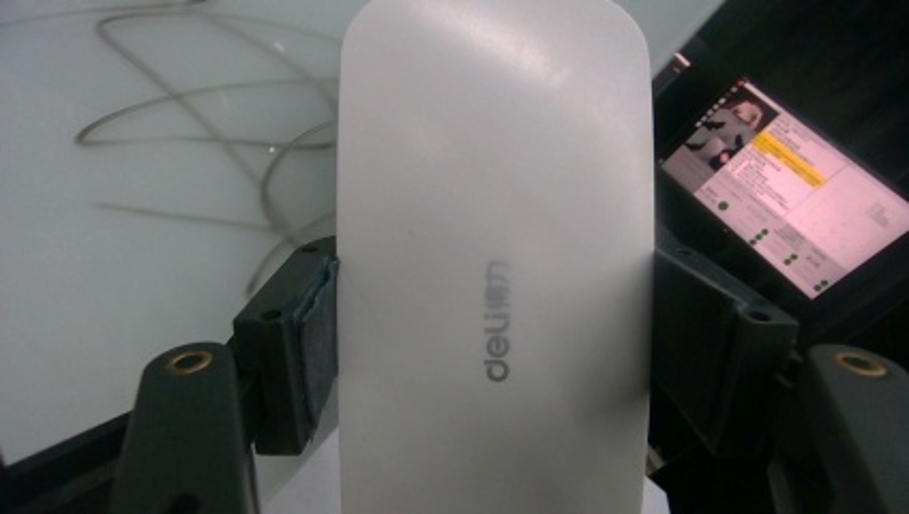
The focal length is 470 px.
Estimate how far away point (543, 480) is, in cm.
8.7
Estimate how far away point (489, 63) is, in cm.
9.0
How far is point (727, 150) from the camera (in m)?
1.399
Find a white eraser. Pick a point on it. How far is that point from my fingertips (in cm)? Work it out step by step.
Where the fingertips would meet: pixel (490, 283), depth ≈ 11.2 cm
White eraser: pixel (494, 258), depth ≈ 8.8 cm
Ahead = object depth - fingertip depth = 8.8 - 11.2 = -2.4 cm
Right of the fingertips ≈ -0.1 cm
Down from the fingertips ≈ -0.6 cm
Straight-line distance = √(ahead² + right² + down²) = √((-2.4)² + (-0.1)² + (-0.6)²) = 2.5 cm
